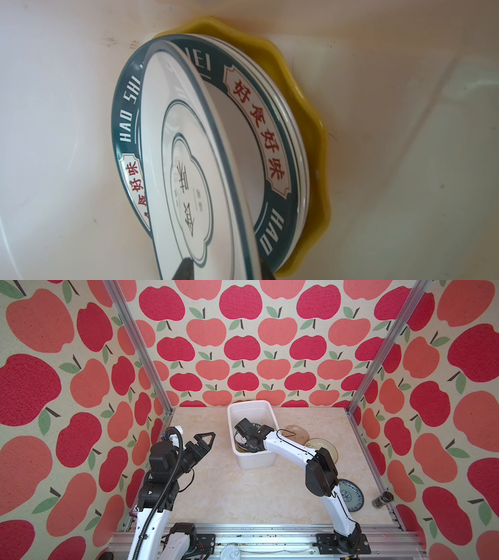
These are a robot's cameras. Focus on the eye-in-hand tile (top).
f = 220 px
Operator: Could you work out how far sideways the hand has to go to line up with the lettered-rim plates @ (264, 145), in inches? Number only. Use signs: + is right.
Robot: 1.0
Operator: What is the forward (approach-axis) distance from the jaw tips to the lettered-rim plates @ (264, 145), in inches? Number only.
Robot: 2.0
